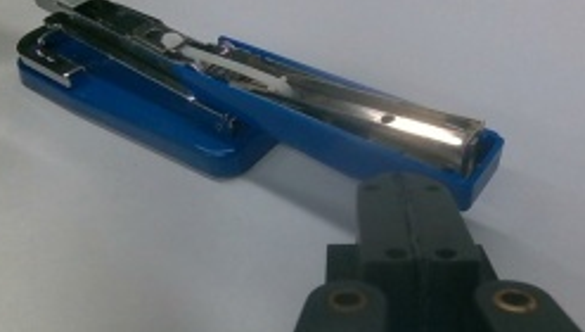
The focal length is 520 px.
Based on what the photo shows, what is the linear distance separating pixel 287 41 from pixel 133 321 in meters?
0.152

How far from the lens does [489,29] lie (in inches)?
9.54

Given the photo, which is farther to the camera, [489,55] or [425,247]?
[489,55]

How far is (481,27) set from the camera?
0.245 meters

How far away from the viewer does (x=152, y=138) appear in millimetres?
199

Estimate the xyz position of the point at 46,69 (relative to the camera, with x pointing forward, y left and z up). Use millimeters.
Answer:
(226, 100, 39)

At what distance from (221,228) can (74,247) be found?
47 mm

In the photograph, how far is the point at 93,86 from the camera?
221 mm

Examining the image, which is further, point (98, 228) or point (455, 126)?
point (98, 228)

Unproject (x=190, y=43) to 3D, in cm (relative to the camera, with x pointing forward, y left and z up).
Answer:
(19.7, 3.7, 4.5)

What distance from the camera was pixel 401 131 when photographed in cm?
14.1

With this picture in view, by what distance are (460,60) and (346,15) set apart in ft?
0.223

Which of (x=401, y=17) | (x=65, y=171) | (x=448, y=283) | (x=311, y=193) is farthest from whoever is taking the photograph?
(x=401, y=17)

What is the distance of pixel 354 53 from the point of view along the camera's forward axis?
240mm

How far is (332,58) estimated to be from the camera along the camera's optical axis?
238 millimetres

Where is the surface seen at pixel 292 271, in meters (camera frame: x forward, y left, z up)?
(0.156, 0.000, -0.032)

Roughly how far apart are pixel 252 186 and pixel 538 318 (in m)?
0.134

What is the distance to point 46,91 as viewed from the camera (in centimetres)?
23.2

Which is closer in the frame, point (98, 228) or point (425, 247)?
point (425, 247)

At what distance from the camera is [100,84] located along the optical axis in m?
0.220

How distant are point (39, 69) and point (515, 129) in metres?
0.197

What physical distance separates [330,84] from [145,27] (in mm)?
85

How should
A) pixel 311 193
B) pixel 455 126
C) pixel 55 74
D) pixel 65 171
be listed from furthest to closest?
pixel 55 74
pixel 65 171
pixel 311 193
pixel 455 126
